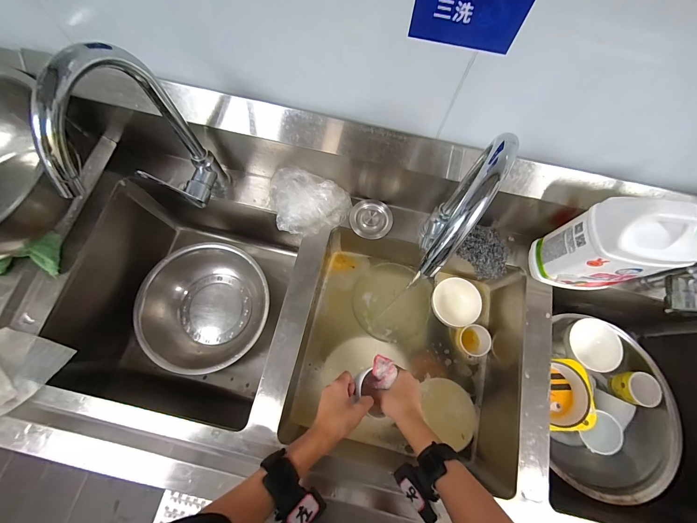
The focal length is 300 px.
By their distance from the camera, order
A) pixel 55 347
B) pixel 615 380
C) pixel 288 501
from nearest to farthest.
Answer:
pixel 288 501
pixel 55 347
pixel 615 380

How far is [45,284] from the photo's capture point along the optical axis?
0.545 meters

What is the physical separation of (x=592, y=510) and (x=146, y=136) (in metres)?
1.291

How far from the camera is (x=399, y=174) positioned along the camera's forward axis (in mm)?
603

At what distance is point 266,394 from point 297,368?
0.500ft

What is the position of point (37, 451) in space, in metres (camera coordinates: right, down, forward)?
(-0.484, 0.296, 0.462)

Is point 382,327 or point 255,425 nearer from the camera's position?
point 255,425

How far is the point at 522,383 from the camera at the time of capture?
524 mm

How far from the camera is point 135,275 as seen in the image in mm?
722

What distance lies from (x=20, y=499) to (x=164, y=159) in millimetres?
1616

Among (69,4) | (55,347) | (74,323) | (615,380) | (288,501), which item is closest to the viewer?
(288,501)

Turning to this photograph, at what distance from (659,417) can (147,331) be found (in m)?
1.153

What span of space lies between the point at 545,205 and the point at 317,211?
1.433 feet

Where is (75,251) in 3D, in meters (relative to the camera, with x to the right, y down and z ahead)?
(-0.519, -0.019, 0.564)

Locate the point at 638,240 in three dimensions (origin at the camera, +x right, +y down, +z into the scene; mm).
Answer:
(380, -28, 389)

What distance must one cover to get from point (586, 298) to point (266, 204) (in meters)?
0.780

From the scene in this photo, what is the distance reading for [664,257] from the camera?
0.400 meters

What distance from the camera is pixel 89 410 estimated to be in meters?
0.497

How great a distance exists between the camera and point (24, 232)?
50.8 cm

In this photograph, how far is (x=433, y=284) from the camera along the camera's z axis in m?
0.727

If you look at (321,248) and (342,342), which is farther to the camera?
(342,342)

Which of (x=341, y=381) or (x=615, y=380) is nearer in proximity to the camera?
(x=341, y=381)

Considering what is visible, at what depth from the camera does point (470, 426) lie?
0.639m
